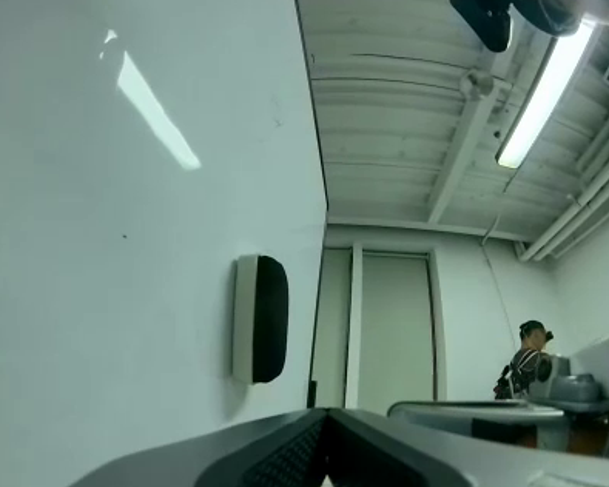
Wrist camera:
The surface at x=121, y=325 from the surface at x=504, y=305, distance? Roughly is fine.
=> about 2.3m
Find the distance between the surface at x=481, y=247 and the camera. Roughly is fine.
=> about 1.8m
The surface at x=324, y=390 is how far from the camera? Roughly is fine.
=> about 1.5m
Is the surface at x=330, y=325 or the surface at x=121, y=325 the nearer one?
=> the surface at x=121, y=325
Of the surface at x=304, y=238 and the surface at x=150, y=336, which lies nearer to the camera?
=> the surface at x=150, y=336
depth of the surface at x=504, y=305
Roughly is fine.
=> about 1.5m
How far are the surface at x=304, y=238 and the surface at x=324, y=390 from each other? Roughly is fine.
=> about 1.5m
